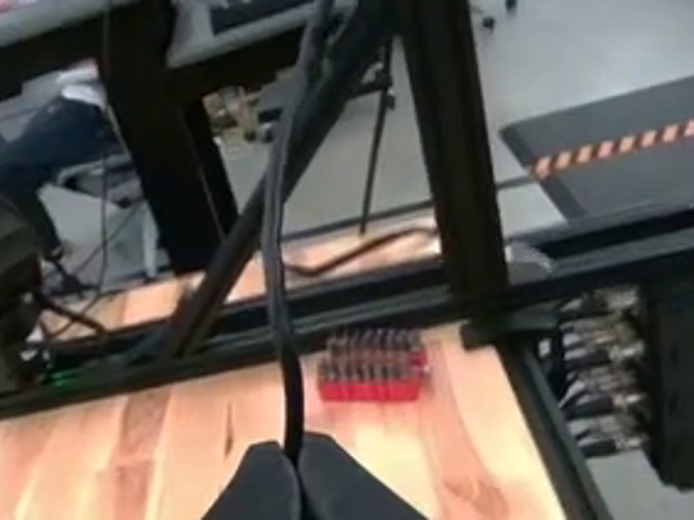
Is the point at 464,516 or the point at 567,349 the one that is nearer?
the point at 464,516

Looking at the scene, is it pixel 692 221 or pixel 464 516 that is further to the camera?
pixel 692 221

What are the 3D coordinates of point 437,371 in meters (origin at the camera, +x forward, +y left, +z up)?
(0.527, -0.057, -0.073)

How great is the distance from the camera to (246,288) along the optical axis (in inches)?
26.05

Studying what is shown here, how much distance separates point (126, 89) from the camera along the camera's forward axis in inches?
35.93

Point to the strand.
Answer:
(293, 401)

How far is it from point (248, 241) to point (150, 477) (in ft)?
0.558

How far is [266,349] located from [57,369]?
17.3cm

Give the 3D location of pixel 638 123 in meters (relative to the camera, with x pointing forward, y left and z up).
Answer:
(2.705, -0.897, 0.417)

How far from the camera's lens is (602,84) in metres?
3.127

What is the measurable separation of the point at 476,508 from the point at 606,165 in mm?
2225

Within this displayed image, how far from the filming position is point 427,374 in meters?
0.526

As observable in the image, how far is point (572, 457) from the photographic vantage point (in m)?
0.435

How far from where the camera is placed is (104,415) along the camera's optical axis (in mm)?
560

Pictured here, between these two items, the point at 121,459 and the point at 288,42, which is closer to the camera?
the point at 121,459

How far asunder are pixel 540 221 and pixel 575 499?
190.8 cm

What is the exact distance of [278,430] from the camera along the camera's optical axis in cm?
50.2

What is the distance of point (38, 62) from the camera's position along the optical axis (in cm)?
87.6
